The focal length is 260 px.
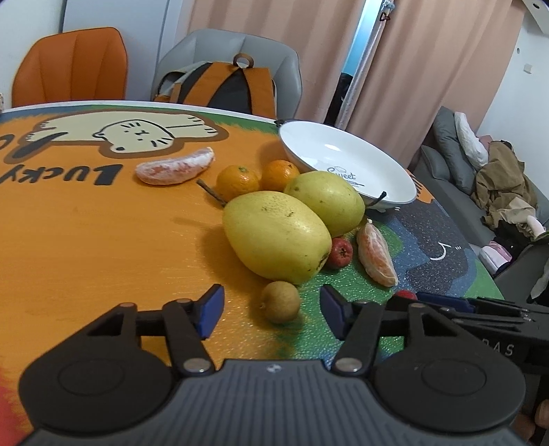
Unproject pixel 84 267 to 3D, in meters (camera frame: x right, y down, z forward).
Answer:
(-0.137, 0.031, 0.148)

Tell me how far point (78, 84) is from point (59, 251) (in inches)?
36.38

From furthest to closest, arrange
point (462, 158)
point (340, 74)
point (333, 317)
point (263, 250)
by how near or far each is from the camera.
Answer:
point (462, 158), point (340, 74), point (263, 250), point (333, 317)

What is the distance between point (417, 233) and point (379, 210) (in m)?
0.063

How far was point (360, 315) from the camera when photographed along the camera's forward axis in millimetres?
88

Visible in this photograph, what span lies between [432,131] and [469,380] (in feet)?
7.555

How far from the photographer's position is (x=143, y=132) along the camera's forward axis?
31.3cm

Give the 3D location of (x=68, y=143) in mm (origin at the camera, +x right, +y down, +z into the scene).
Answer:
(-275, -108, 251)

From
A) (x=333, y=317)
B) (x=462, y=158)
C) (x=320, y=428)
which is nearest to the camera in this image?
(x=320, y=428)

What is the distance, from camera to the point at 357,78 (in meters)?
1.368

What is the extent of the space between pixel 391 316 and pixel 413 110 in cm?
195.7

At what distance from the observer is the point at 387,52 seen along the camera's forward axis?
4.062 feet

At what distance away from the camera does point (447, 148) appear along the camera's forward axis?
163.6 centimetres

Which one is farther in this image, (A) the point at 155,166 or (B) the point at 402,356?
(A) the point at 155,166

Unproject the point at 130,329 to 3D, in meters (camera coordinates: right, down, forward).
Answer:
(-0.049, 0.036, 0.073)

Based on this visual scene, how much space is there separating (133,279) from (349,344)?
0.485ft

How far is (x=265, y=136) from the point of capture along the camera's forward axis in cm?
39.8

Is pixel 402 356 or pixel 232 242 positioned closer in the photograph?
pixel 402 356

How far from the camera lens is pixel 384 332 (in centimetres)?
8.8

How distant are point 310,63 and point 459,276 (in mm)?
1443

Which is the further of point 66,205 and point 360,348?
point 66,205

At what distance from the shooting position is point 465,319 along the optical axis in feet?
0.353

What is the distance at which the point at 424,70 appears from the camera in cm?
134.1
